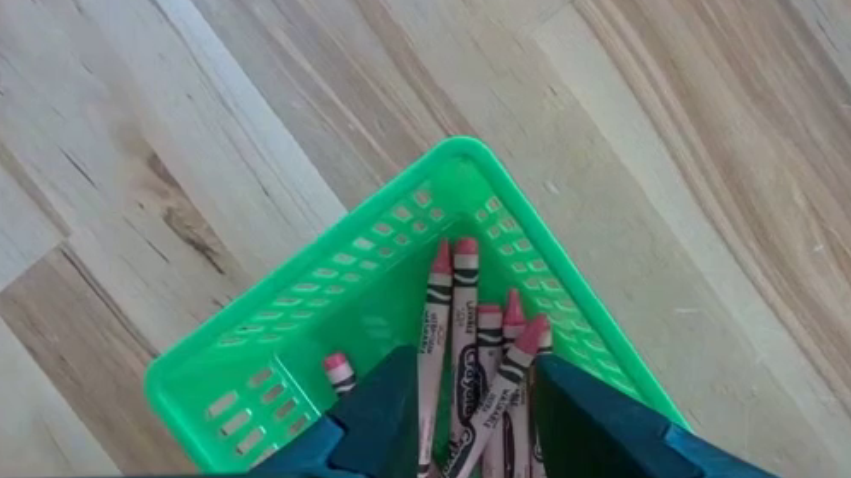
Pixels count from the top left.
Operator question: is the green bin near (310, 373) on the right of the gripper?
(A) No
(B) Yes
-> (A)
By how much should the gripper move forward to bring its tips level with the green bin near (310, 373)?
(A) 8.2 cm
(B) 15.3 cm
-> (A)
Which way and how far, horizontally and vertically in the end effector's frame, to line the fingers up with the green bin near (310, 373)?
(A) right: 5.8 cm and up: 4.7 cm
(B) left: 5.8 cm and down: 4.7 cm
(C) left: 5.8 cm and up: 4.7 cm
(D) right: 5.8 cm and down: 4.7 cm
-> (B)
